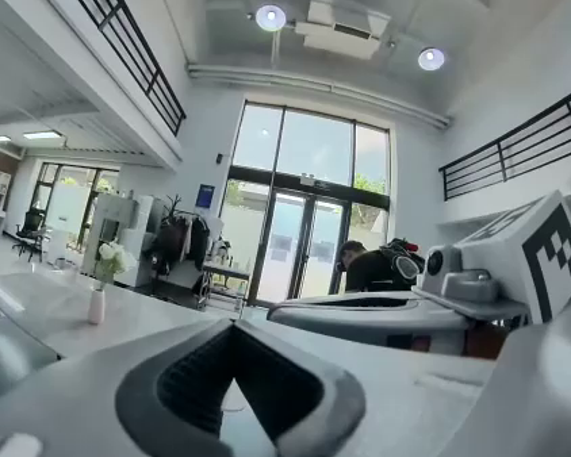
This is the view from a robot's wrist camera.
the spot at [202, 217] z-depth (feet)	11.1
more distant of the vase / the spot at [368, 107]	spot at [368, 107]
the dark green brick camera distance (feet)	not in view
